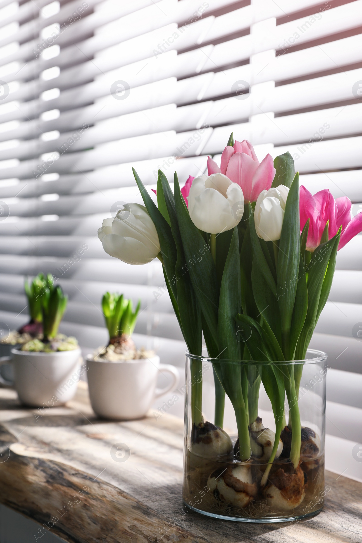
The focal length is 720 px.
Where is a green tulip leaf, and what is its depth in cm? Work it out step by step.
Location: (288, 262)
Opposite edges: (285, 356), (296, 174)
Span in pixels = √((296 - 285)² + (356 - 174)²) = 182 px
True span ≈ 17.3 cm
Distance from the camera = focal length × true span / span in pixels = 720 × 17.3 / 182 = 68.4 cm
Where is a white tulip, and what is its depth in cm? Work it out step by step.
Location: (130, 235)
Opposite edges: (111, 217), (153, 259)
Span in pixels = √((153 - 111)² + (259 - 217)²) = 59 px
True span ≈ 6.0 cm
Distance from the camera = focal length × true span / span in pixels = 720 × 6.0 / 59 = 73.2 cm
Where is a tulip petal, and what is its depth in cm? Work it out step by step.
Location: (311, 215)
Opposite edges: (302, 185), (315, 247)
Span in pixels = √((315 - 302)² + (247 - 185)²) = 63 px
True span ≈ 6.3 cm
Distance from the camera = focal length × true span / span in pixels = 720 × 6.3 / 63 = 72.0 cm
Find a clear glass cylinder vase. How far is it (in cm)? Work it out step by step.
Location: (263, 442)
Opposite edges: (251, 520), (258, 363)
Span in pixels = √((258 - 251)² + (520 - 363)²) = 157 px
True span ≈ 15.6 cm
Distance from the camera = focal length × true span / span in pixels = 720 × 15.6 / 157 = 71.5 cm
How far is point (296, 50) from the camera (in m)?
0.938
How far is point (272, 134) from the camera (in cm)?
96.7
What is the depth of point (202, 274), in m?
0.713
